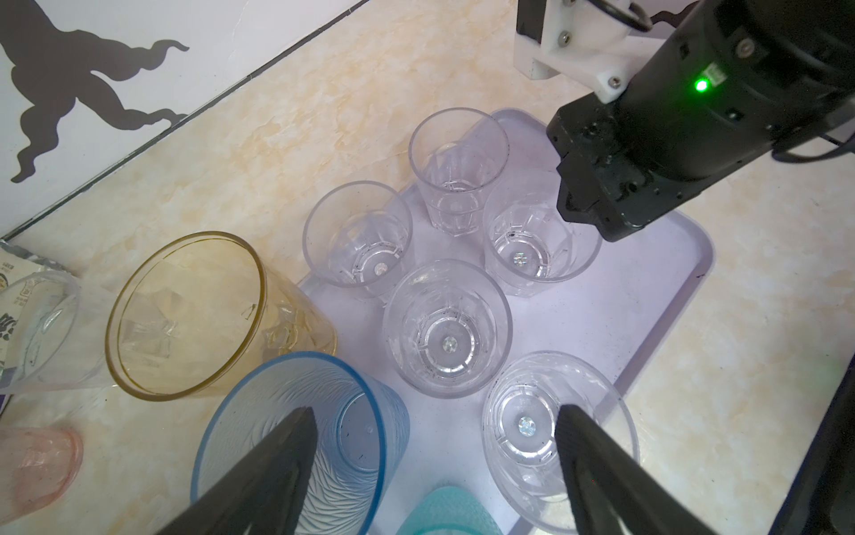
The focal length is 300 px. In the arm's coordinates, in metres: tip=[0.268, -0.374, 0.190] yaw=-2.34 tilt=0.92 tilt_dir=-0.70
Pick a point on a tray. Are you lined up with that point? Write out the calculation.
Tray: pixel (607, 316)
Spot straight below the gripper: (447, 416)
Error right in the picture ≈ 0.148 m
Error up in the picture ≈ 0.074 m
Picture right, in the arm's axes = (cos(yaw), sin(yaw)) = (cos(-2.34), sin(-2.34)) = (-0.696, -0.718)
Picture up, in the arm's axes = (-sin(yaw), cos(yaw)) = (0.718, -0.696)
Move = error right · picture right + error up · picture up = 0.148 · (-0.696, -0.718) + 0.074 · (0.718, -0.696) = (-0.050, -0.158) m
Goal = tip + move = (0.268, -0.374) + (-0.050, -0.158) = (0.218, -0.532) m
Length of the move = √((-0.050)² + (-0.158)²) = 0.166 m
Lined up (within 0.02 m)? 0.166 ≥ 0.02, so no
